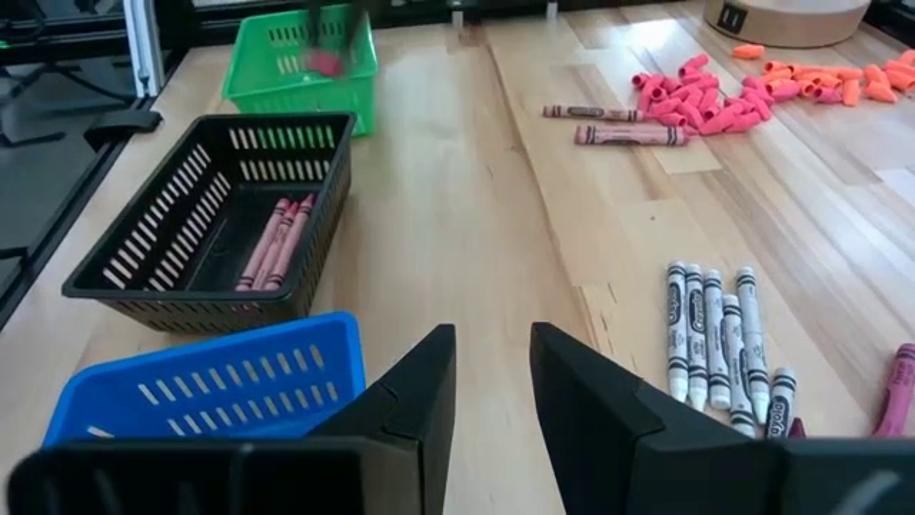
(1) Which side of the gripper, from the camera's view, would an incorrect description put the crayon @ (255, 259) on, left or right?
Solution: right
(2) If the arm reached for the image centre instead of the crayon @ (255, 259), which way would it need to shift to reach the crayon @ (255, 259), left or right?
Solution: left
(3) Which side should I shove the black basket @ (160, 269) from, right or left, so it slides out of the frame across the closer side edge?
Solution: right
